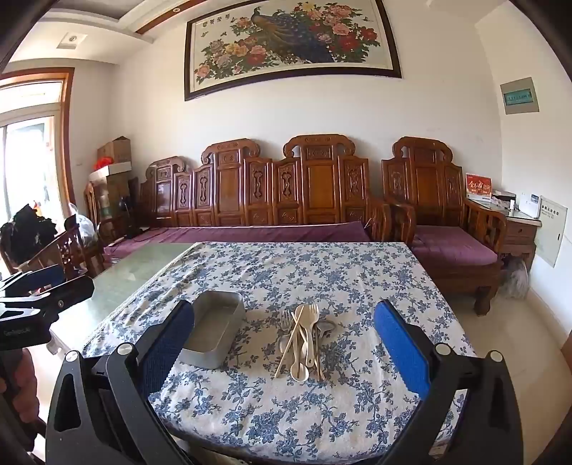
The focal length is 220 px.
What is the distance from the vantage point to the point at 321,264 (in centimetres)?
77.1

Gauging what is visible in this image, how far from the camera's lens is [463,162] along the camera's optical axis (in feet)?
4.133

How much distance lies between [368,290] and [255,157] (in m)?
1.357

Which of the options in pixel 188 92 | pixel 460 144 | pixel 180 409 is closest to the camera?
pixel 180 409

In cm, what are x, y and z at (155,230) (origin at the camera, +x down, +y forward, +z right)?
(-10.1, 178.2, -119.3)

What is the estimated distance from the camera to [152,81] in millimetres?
1501

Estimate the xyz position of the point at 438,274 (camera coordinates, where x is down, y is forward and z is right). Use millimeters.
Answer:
(168, 903, 775)

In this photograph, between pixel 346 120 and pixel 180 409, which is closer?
pixel 180 409

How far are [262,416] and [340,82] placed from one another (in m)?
1.855

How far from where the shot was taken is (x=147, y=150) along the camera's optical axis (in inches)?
70.39

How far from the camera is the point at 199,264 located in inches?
32.66

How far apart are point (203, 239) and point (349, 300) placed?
1160 millimetres

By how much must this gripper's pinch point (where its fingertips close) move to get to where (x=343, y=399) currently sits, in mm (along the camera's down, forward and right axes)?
(234, 167, 100)

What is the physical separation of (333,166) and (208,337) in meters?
1.380

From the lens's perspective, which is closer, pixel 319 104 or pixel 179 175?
pixel 319 104

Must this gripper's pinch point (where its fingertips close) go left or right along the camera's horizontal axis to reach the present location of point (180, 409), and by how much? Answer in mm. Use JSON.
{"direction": "left", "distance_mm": 187}

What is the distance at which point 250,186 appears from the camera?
163.9 centimetres

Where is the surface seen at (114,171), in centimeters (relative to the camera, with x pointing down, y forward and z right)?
(-67.2, 158.3, -164.2)

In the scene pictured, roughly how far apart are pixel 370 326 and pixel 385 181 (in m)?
1.265

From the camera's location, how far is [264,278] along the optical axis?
70.6 centimetres

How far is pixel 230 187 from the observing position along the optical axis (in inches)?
65.93

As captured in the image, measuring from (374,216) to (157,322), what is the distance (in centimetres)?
116.1

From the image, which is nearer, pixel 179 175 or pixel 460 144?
pixel 460 144

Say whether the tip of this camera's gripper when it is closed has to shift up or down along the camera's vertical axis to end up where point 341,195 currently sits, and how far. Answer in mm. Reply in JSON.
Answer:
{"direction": "up", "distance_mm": 360}

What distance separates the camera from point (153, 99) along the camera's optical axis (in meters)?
1.579

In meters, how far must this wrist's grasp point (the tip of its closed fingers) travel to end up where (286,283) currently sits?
0.549

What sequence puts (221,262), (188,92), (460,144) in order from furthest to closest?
1. (188,92)
2. (460,144)
3. (221,262)
